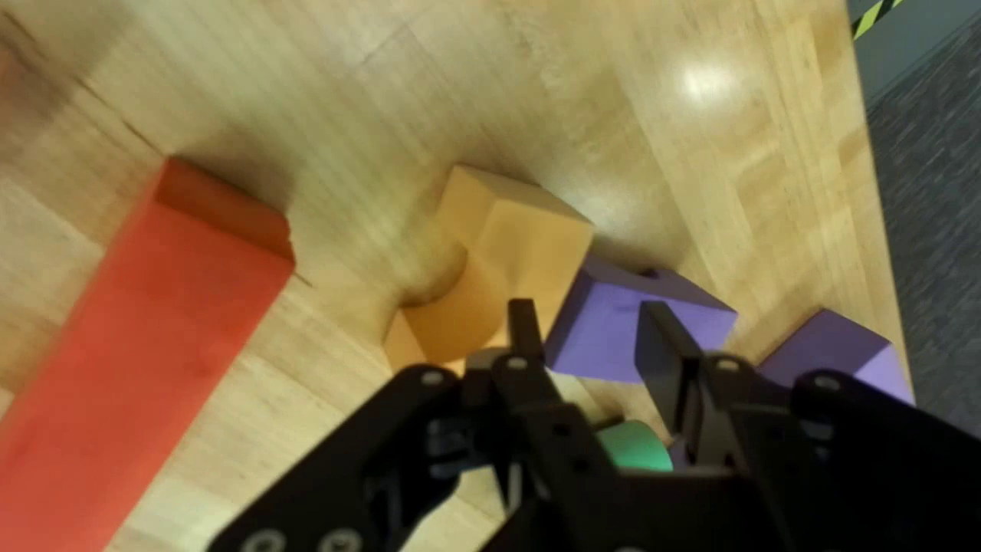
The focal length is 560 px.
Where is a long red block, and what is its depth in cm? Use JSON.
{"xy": [154, 330], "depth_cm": 13.8}
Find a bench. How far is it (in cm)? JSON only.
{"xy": [368, 92], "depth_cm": 16.7}
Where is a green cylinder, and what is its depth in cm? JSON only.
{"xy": [636, 447], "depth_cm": 25.6}
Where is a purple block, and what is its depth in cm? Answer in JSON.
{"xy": [602, 333], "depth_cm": 19.5}
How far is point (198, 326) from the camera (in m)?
0.14
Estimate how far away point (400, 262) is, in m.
0.20
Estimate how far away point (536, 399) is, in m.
0.11
